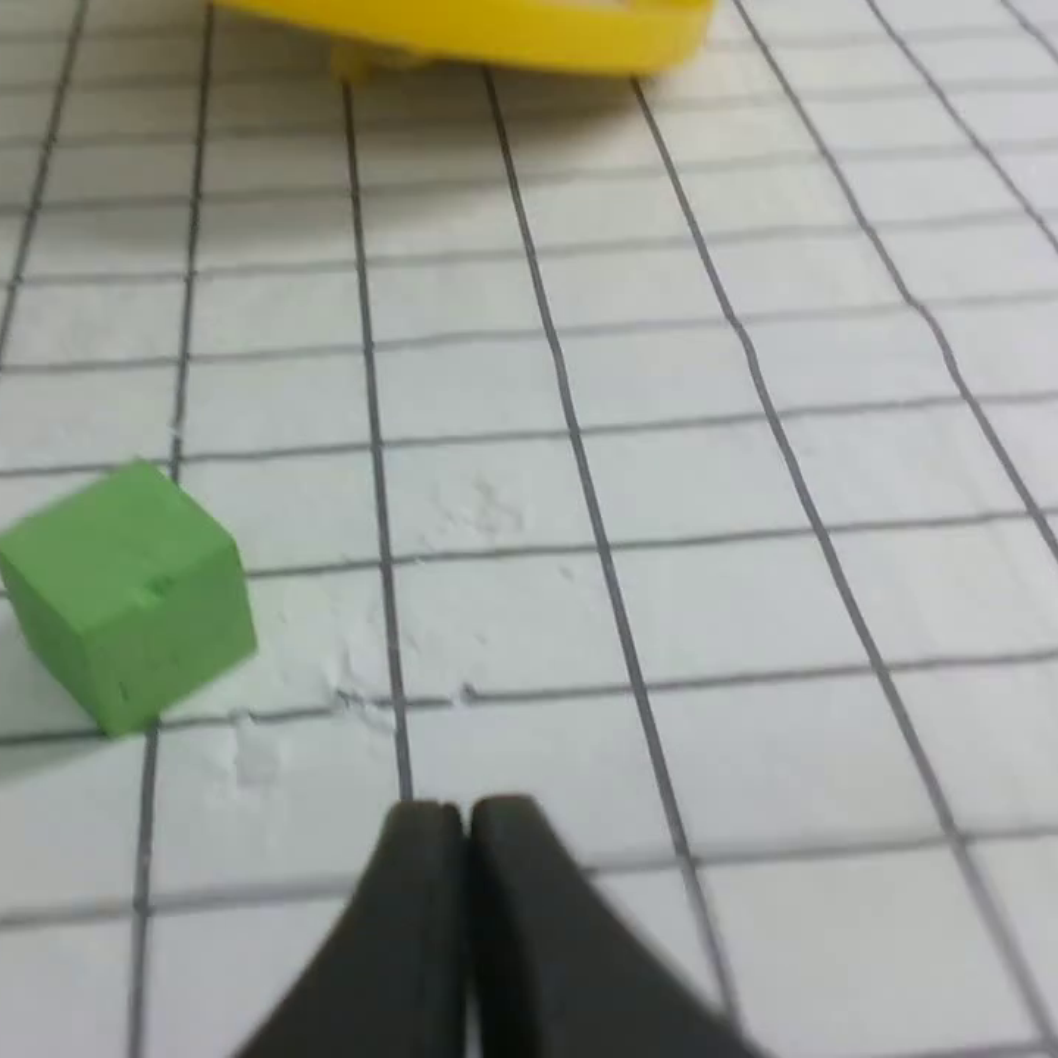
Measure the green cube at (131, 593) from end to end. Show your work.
True size ≈ 4.3 cm
Opposite edges: (61, 497), (201, 688)
Size in pixels = √((201 - 61)² + (688 - 497)²) = 237 px
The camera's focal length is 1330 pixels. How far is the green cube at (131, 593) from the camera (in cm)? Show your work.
Distance = focal length × true size / size in pixels = 1330 × 4.3 / 237 = 24.1 cm
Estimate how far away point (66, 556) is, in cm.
23.1
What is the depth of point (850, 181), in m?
0.371
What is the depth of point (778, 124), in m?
0.395
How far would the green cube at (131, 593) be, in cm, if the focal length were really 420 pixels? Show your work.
Distance = focal length × true size / size in pixels = 420 × 4.3 / 237 = 7.6 cm
